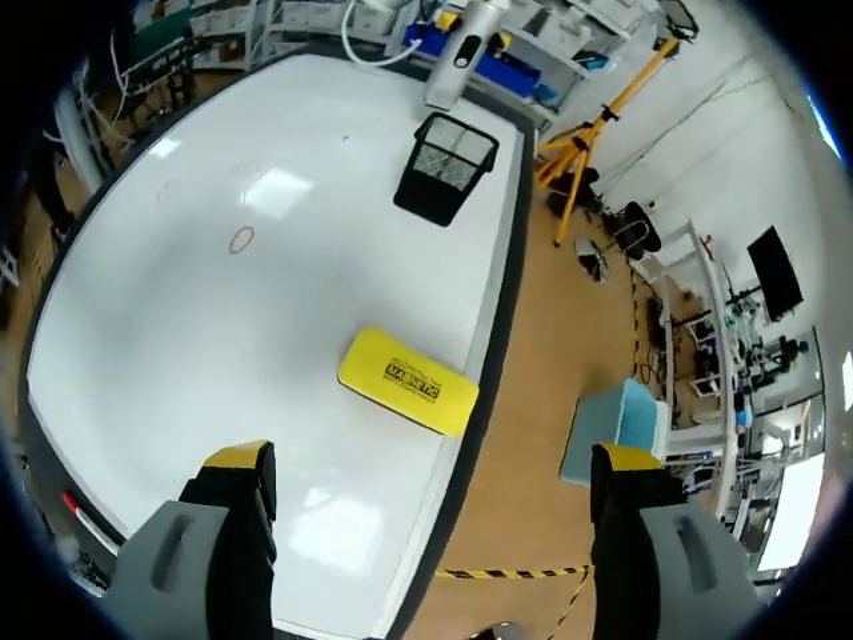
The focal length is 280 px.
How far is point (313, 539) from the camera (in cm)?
16.6
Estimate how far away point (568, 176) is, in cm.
160.8
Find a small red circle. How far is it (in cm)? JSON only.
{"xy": [244, 236], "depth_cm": 22.4}
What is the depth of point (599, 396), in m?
1.15
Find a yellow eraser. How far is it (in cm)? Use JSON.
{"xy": [380, 370], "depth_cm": 20.6}
